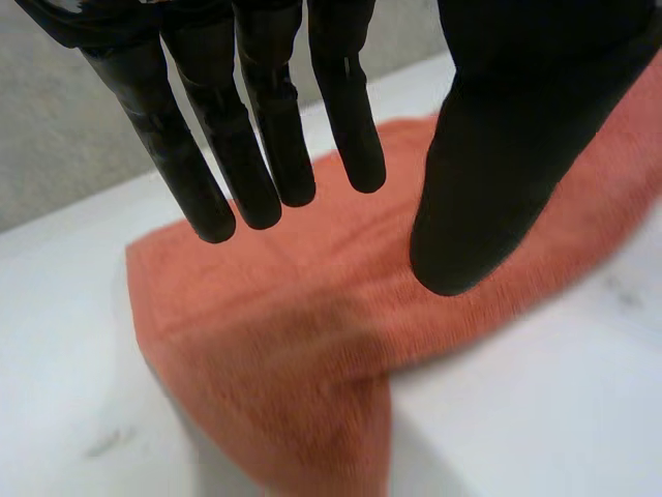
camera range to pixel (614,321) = 22.5 centimeters.
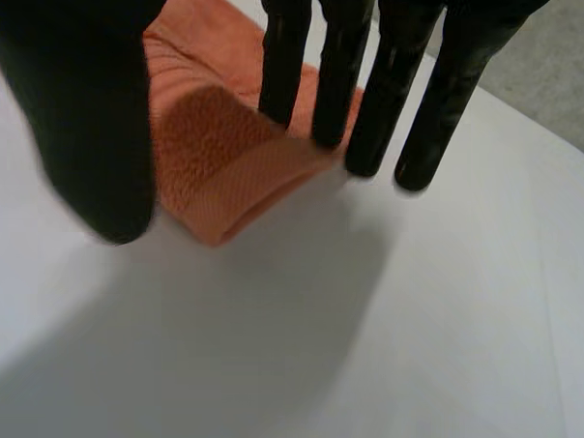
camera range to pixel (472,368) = 15.9 centimeters.
